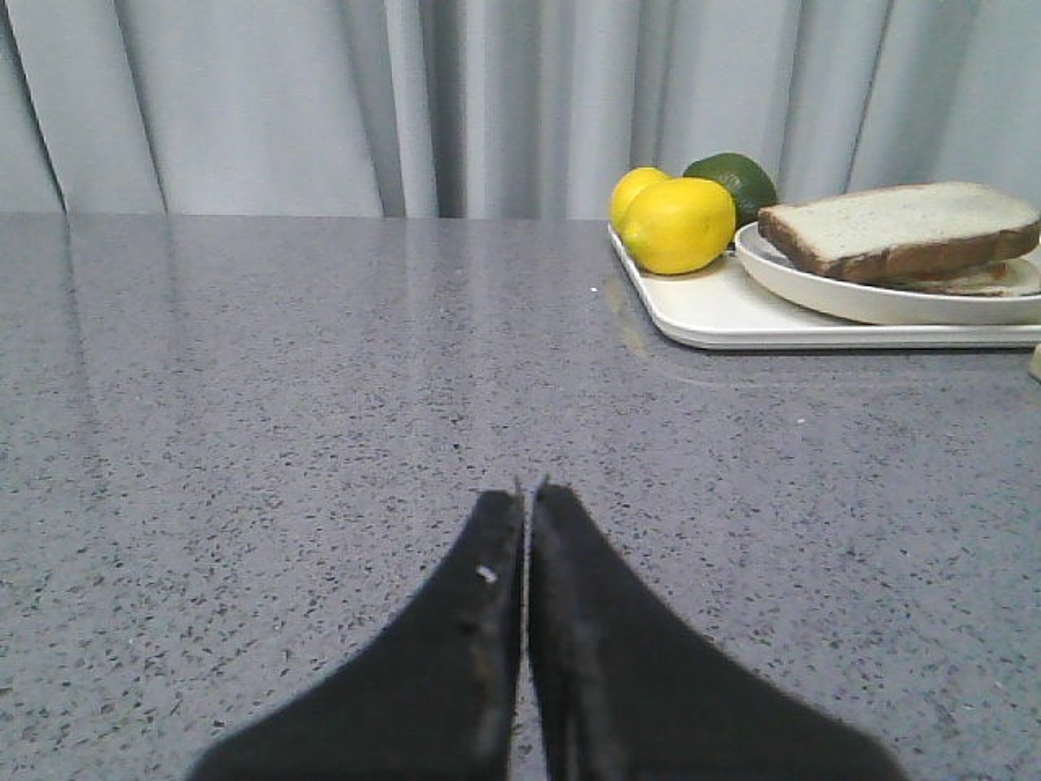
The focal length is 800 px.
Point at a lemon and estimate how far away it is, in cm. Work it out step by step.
Position in the image: (680, 220)
Edge pixels: (623, 226), (734, 226)
Apparent size = 734 - 623 = 111 px
Real size ≈ 7.4 cm
Depth = focal length · real size / apparent size = 800 · 7.4 / 111 = 53.3 cm
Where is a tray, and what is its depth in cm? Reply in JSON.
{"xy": [718, 308], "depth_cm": 47.7}
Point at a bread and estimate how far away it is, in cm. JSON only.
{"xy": [940, 228], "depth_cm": 45.3}
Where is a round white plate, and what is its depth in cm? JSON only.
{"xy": [843, 300], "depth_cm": 42.9}
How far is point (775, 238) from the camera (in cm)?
50.2
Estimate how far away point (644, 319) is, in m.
0.463
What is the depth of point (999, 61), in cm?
69.1
